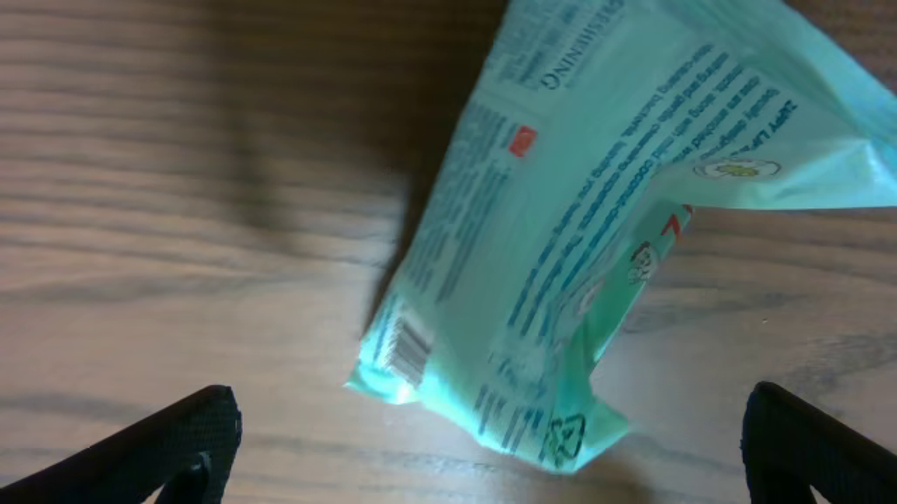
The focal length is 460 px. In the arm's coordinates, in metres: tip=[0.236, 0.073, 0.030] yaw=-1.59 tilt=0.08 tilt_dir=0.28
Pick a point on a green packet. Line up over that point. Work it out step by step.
Green packet: at (659, 107)
Where the gripper would land: (446, 401)
Gap right in the image ≈ 0.035 m
Gap up in the image ≈ 0.062 m
Image right, in the arm's axes = (cos(yaw), sin(yaw)) = (cos(-1.59), sin(-1.59)) = (-0.019, -1.000)
Image up, in the arm's axes = (-sin(yaw), cos(yaw)) = (1.000, -0.019)
Move = gap right * image right + gap up * image up = 0.035 * (-0.019, -1.000) + 0.062 * (1.000, -0.019) = (0.061, -0.036) m
Target = tip + move = (0.236, 0.073) + (0.061, -0.036) = (0.297, 0.037) m
Length of the move = sqrt(0.061^2 + (-0.036)^2) = 0.071 m
Lined up to begin with (within 0.02 m)? 0.071 >= 0.02, so no
